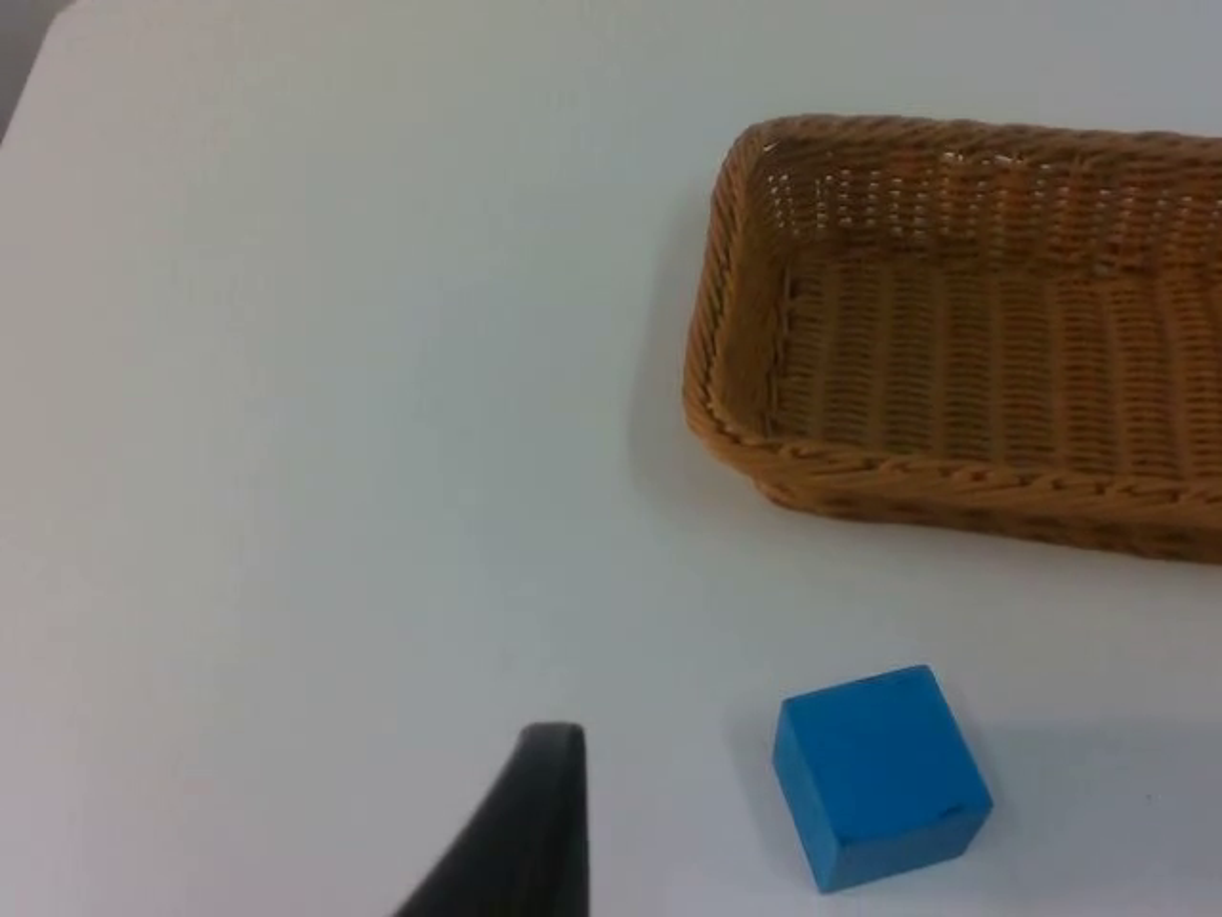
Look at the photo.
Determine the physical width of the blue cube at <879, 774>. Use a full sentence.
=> The true width of the blue cube at <879, 774> is 6.2 cm.
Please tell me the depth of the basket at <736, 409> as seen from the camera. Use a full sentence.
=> Along the camera's viewing axis, the basket at <736, 409> is 44.1 cm out.
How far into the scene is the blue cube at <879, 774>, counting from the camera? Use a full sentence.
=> The estimated depth of the blue cube at <879, 774> from the camera is 35.8 cm.
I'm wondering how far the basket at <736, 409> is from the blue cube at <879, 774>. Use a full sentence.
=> Between the blue cube at <879, 774> and the basket at <736, 409>, the distance is 14.7 cm.
